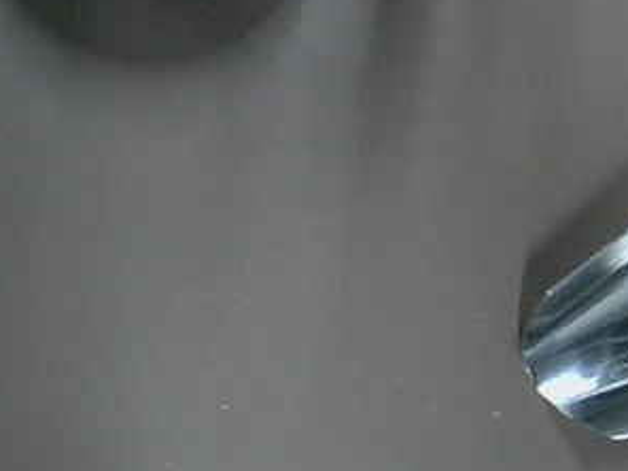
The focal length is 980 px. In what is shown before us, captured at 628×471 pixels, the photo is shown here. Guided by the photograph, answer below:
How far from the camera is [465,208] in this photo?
1.395 ft

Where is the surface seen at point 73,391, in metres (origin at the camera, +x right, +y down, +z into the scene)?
(-0.099, 0.064, 0.392)

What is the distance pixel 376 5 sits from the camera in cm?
42.4

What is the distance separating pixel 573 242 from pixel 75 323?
8.40 inches

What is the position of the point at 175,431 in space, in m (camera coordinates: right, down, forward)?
(-0.057, 0.081, 0.398)

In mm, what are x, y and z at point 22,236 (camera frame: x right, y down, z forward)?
(-119, 0, 393)

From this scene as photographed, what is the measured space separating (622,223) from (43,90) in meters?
0.250

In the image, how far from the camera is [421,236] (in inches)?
16.58

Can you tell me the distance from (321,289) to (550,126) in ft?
0.392

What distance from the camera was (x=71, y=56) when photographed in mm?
401

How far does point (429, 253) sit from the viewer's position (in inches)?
16.59

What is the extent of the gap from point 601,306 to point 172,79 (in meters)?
0.198

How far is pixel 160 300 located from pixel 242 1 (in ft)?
0.418

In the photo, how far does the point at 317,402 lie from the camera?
1.343ft

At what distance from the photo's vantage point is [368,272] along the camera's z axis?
416 mm

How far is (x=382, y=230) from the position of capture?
1.373ft

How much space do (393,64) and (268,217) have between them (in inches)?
3.24

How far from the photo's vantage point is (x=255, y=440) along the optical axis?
404mm
